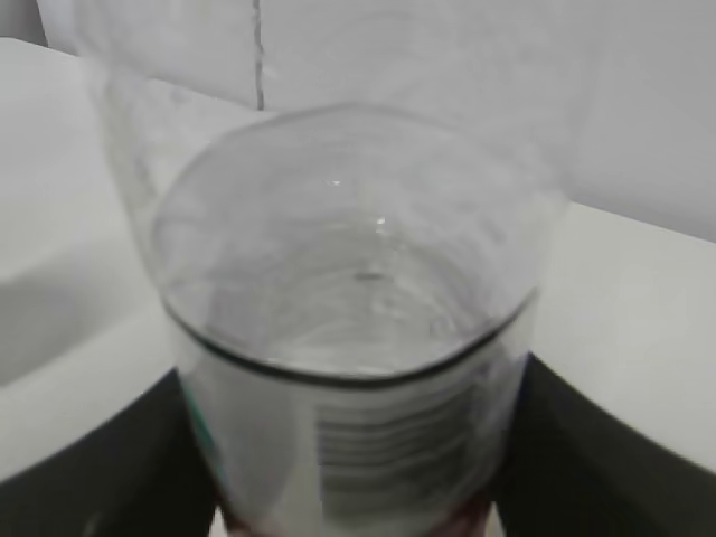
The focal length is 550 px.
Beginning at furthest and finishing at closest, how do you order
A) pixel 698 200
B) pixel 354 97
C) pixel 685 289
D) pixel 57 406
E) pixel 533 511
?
1. pixel 354 97
2. pixel 698 200
3. pixel 685 289
4. pixel 57 406
5. pixel 533 511

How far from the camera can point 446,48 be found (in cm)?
36.4

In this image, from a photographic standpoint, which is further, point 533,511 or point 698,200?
point 698,200

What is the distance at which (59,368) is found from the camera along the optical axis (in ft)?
0.745

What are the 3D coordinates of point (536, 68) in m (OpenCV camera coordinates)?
(0.108, -0.110, 0.340)

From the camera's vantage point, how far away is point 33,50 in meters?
0.651

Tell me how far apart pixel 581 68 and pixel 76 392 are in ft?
1.020

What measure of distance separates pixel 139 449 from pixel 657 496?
6.5 centimetres

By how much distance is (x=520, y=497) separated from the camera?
0.095 metres

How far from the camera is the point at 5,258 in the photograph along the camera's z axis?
293 mm

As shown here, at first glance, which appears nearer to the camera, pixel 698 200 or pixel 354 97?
pixel 698 200

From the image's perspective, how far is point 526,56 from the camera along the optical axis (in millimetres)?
340

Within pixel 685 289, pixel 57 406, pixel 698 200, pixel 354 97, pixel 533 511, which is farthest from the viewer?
pixel 354 97

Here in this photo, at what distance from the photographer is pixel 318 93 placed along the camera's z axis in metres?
0.434

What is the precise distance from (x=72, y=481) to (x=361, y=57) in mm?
373

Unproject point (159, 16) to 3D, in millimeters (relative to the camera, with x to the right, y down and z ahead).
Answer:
(-181, -208, 498)

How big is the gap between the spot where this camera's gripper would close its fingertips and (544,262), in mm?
203

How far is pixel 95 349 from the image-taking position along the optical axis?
237mm

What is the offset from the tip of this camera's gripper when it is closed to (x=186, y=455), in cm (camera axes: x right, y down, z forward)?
(-2.7, 0.8, -3.2)

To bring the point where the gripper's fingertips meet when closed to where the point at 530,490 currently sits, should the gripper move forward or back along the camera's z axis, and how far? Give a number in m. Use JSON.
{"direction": "back", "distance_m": 0.032}

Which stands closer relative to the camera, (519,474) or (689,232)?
(519,474)

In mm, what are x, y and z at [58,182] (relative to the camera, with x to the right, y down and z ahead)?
(-201, -43, 369)

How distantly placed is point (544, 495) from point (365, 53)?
14.21 inches

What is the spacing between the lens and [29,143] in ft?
1.390

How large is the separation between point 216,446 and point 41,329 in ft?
0.633

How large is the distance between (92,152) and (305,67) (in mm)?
173

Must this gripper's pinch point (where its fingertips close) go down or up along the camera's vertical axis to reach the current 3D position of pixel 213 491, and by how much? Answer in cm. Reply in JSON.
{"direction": "down", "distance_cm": 2.0}
